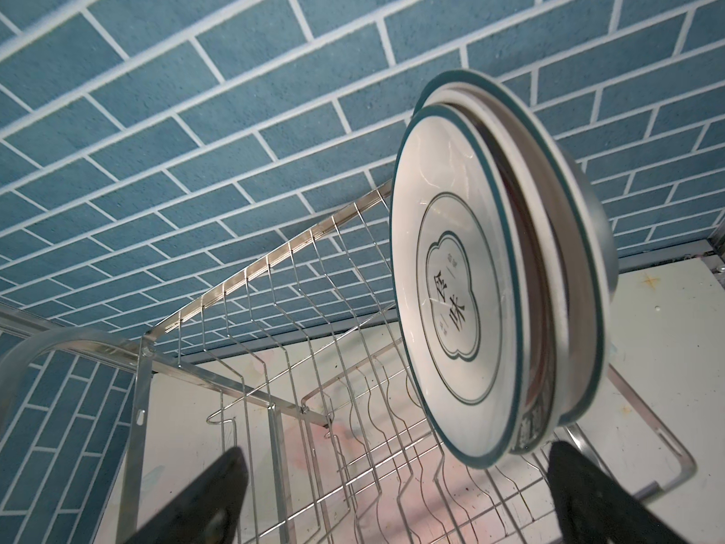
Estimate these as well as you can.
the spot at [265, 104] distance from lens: 31.3cm
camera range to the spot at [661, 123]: 31.8cm
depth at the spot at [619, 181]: 37.6cm
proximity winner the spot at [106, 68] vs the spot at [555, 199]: The spot at [555, 199]
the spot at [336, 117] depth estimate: 32.1cm
